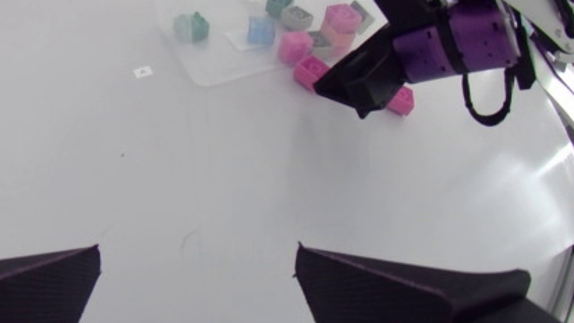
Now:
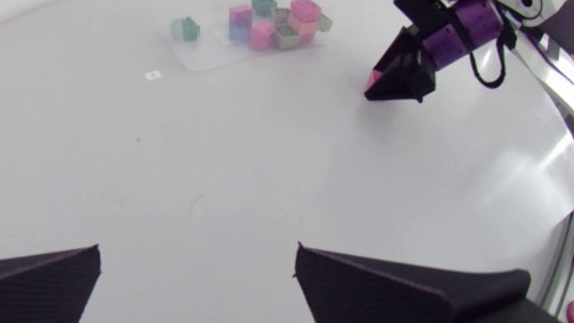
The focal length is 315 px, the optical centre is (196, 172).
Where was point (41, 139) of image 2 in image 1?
[12, 148]
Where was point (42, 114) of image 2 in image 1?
[15, 116]
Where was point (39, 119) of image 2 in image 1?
[11, 121]
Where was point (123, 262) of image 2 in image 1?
[103, 308]
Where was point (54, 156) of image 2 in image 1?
[26, 170]
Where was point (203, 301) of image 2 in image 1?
out of view
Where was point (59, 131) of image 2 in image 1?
[32, 139]
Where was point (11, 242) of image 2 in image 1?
out of view
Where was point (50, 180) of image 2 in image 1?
[21, 200]
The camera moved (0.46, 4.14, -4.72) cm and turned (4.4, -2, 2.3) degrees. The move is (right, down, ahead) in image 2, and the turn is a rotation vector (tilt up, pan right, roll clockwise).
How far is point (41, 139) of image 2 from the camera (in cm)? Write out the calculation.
Same point in image 1: (12, 148)
Lens distortion: too large to triangulate
Estimated depth ≈ 32.4 cm
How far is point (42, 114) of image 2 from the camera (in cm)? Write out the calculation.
Same point in image 1: (15, 116)
Lens distortion: too large to triangulate
Estimated depth ≈ 34.8 cm
